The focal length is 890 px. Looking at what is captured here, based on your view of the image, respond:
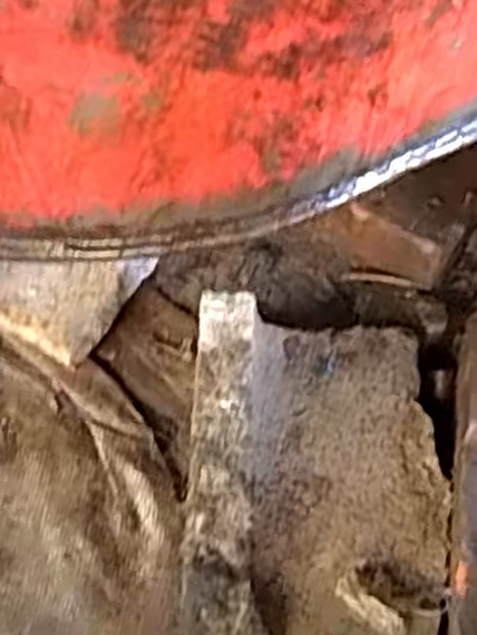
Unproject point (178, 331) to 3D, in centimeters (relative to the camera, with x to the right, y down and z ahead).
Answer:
(-3.6, 0.9, 53.8)

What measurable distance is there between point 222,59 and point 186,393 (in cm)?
27.8

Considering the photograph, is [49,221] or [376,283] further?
[376,283]

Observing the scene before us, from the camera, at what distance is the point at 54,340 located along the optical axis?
20.08 inches

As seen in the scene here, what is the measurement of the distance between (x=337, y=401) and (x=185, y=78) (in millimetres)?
252

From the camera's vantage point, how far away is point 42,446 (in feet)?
1.66

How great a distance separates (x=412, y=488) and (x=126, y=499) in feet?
0.52

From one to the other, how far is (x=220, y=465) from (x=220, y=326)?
73 mm

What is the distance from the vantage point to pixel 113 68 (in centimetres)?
26.7

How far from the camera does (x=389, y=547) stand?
44.0cm

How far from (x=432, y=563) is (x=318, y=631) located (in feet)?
0.22

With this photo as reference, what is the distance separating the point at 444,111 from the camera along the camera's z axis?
13.38 inches

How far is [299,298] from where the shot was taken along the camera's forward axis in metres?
0.56

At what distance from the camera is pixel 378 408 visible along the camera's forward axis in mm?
480

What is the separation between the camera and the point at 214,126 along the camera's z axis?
0.29m

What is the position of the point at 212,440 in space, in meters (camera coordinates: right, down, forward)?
(-0.013, 0.064, 0.455)

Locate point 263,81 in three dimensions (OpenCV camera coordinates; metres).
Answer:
(0.008, -0.072, 0.283)

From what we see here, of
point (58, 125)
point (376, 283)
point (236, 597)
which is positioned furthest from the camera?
point (376, 283)

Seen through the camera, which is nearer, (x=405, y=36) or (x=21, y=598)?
(x=405, y=36)

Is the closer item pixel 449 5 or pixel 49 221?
pixel 449 5

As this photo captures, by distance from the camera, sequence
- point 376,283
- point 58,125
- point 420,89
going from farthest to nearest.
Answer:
point 376,283
point 420,89
point 58,125

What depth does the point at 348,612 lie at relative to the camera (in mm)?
422

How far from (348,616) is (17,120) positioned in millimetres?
276
